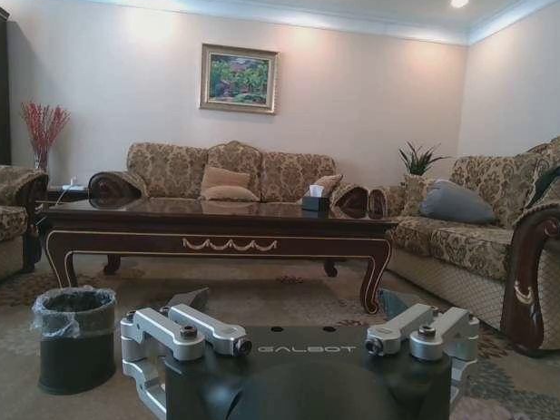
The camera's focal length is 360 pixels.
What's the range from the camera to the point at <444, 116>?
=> 13.5 feet
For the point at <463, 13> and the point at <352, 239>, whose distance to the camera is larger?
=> The point at <463, 13>
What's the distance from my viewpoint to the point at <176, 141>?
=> 12.1 feet
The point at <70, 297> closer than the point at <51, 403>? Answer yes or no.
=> No
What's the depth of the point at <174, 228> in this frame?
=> 5.5 feet
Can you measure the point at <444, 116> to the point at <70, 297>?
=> 13.6 feet
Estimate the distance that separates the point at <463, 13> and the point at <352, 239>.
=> 10.9 feet
